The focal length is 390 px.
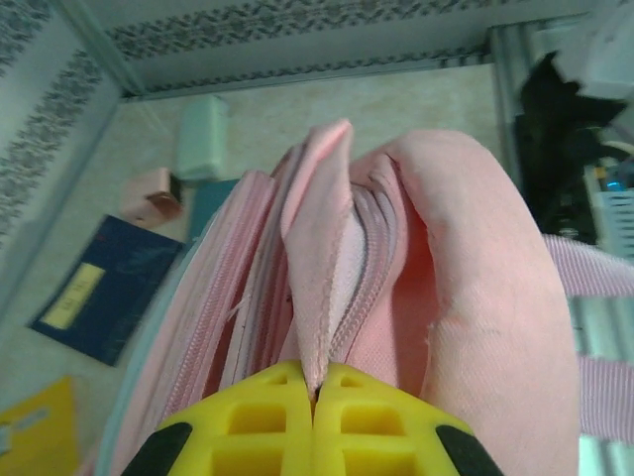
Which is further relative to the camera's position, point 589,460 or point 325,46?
point 325,46

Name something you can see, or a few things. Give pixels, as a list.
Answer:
- backpack [466, 269]
- zip [375, 255]

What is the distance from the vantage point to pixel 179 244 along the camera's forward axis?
56.8 cm

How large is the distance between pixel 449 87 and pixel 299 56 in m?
0.308

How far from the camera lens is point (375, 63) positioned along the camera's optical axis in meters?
0.743

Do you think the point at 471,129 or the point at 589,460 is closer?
the point at 589,460

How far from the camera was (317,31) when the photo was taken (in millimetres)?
708

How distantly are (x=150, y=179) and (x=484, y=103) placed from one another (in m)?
0.514

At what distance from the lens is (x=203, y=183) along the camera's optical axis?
0.623m

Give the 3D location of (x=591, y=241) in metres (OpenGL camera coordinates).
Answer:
(0.304, -0.004, -0.420)

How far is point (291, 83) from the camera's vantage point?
711 millimetres

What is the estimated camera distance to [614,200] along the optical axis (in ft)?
1.464

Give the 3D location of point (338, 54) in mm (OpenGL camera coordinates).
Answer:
(48, 352, -740)

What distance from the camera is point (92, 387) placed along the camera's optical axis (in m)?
0.480

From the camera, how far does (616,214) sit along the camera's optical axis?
437mm

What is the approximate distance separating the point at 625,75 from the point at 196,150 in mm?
548

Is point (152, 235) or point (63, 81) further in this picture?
point (63, 81)
